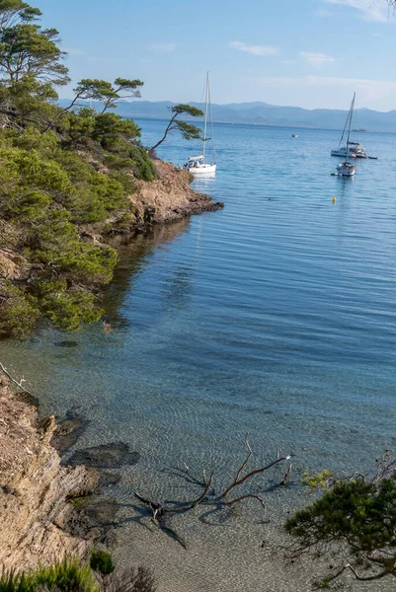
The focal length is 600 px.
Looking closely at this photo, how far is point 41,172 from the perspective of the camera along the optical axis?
16.6 m

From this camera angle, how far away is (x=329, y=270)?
36.5 meters

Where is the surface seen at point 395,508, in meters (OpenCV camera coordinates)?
(2.15, 2.32, 6.55)

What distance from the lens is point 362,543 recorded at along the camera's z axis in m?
6.57

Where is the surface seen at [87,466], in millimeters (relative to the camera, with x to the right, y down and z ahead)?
(-2688, 4141, 14625)

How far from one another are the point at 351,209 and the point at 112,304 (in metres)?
40.4

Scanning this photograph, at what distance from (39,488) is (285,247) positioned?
32.8 metres

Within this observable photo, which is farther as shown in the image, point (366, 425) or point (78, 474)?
point (366, 425)

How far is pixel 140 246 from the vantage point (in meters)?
40.3

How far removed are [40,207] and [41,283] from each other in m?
2.57

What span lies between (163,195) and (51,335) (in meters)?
30.8

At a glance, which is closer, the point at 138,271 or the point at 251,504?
the point at 251,504

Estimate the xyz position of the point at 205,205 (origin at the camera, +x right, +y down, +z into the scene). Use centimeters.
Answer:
(74, -847, 5641)

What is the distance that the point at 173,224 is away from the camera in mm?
48844

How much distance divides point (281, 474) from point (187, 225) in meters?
35.5

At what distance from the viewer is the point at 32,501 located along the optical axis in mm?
11367

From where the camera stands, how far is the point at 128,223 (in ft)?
139

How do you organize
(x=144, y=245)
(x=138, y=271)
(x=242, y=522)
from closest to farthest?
(x=242, y=522)
(x=138, y=271)
(x=144, y=245)

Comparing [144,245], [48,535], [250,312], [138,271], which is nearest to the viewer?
[48,535]

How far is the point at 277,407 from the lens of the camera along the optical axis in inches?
725

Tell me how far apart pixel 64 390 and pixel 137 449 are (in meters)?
3.95

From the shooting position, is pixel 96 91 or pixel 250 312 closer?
pixel 250 312

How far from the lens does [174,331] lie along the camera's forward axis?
24.6m
